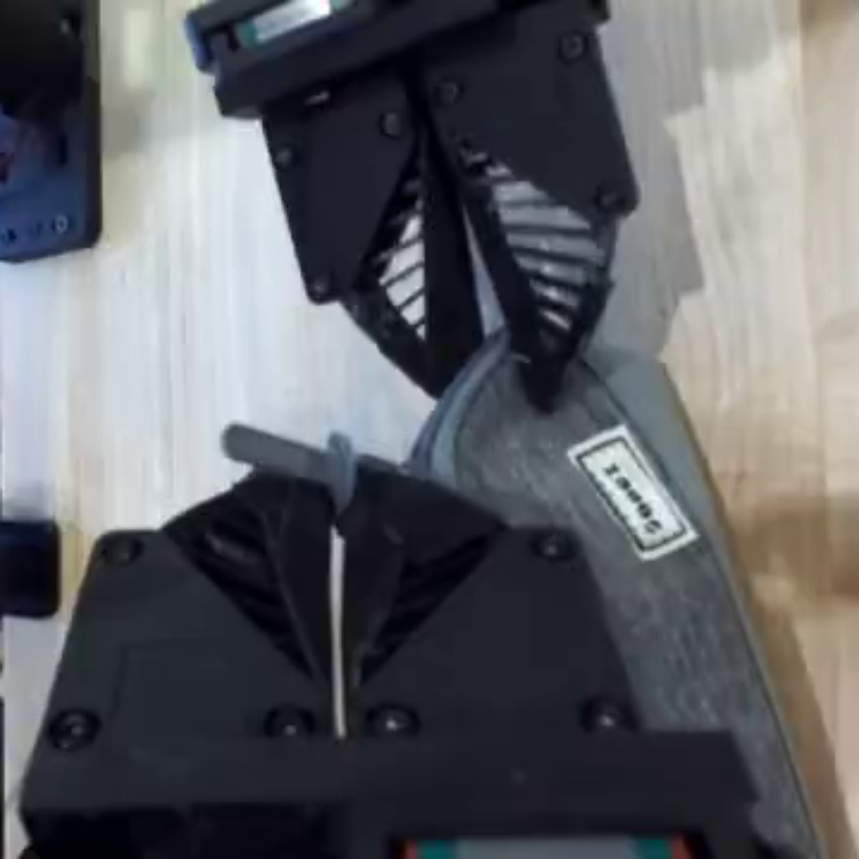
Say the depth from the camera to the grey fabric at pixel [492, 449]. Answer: The grey fabric at pixel [492, 449] has a depth from the camera of 23.5 cm.
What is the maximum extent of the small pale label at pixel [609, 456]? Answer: The physical length of the small pale label at pixel [609, 456] comes to roughly 3.6 cm.
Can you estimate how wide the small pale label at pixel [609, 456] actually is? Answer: Width-wise, the small pale label at pixel [609, 456] comes in at 1.6 cm.
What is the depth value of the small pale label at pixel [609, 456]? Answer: The camera is separated from the small pale label at pixel [609, 456] by 23.8 cm.
